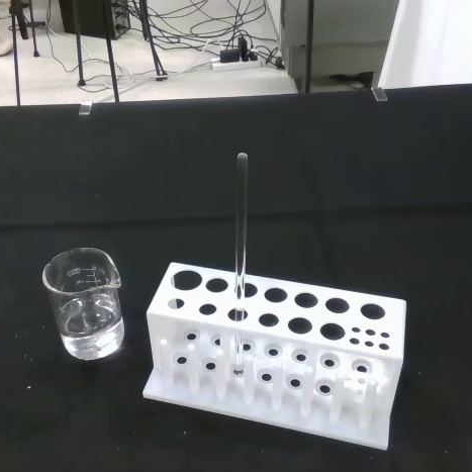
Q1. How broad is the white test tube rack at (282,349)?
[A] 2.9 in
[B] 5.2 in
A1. B

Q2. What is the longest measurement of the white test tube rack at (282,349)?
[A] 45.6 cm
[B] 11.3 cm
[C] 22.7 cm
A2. C

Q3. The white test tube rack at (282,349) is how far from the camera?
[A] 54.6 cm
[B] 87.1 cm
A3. A

